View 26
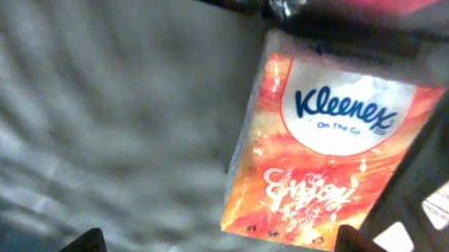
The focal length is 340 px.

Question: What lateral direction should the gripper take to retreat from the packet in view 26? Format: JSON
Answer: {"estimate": "left"}

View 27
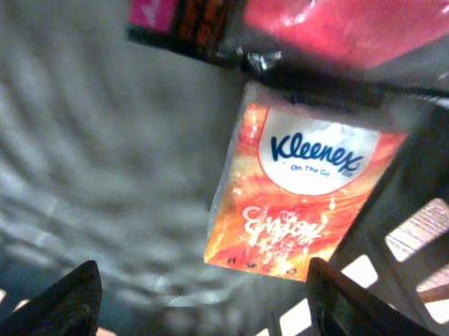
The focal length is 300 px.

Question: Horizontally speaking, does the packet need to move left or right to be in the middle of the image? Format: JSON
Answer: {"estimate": "left"}

